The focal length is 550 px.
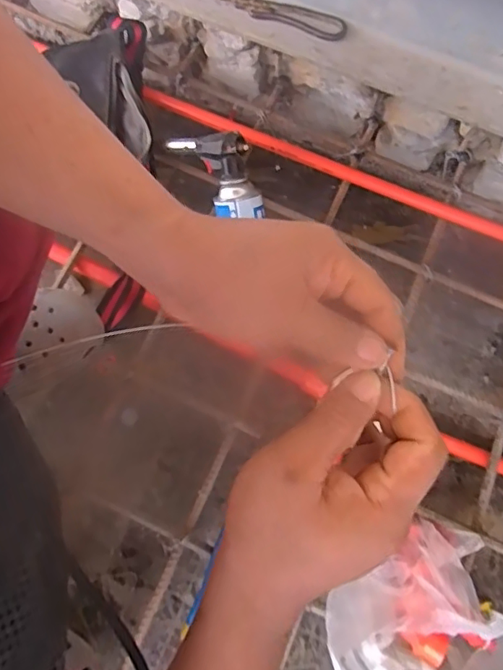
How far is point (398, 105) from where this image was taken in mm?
787

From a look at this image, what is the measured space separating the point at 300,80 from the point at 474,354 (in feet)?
1.632

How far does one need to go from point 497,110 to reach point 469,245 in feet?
0.758

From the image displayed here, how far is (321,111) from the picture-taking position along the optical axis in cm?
87.6

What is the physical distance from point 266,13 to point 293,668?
2.746 feet

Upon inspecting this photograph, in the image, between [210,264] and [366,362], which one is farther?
[366,362]

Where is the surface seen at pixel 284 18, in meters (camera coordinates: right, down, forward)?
(0.045, -0.432, 0.683)

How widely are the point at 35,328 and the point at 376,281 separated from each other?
0.534m

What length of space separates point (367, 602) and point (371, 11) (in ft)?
2.276

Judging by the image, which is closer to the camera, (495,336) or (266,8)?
(266,8)

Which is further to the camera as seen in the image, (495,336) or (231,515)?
(495,336)

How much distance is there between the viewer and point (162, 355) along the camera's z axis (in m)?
0.808

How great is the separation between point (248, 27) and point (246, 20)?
0.012 metres

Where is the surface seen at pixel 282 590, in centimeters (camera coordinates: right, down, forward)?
(1.6, 12.0, 29.7)

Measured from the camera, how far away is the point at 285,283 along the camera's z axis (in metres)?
0.273

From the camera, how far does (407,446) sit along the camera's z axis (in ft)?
0.950

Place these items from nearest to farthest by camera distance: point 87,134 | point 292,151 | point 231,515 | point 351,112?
point 87,134
point 231,515
point 292,151
point 351,112

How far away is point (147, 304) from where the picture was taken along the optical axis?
0.780m

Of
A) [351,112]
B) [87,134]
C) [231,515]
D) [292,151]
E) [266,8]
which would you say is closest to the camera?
[87,134]

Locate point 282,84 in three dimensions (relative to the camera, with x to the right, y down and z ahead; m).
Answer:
(0.052, -0.415, 0.847)

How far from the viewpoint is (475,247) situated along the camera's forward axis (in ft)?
2.736

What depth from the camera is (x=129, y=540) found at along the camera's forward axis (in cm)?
77.3

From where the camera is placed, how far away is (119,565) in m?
0.759
